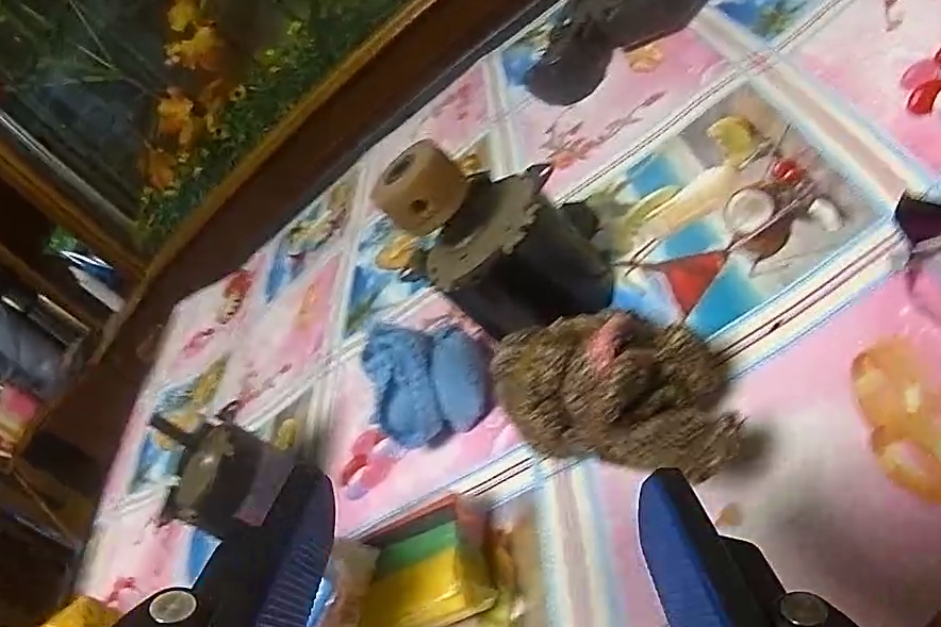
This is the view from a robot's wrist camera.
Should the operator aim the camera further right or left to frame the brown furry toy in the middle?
right

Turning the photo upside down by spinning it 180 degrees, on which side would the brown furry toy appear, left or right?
left

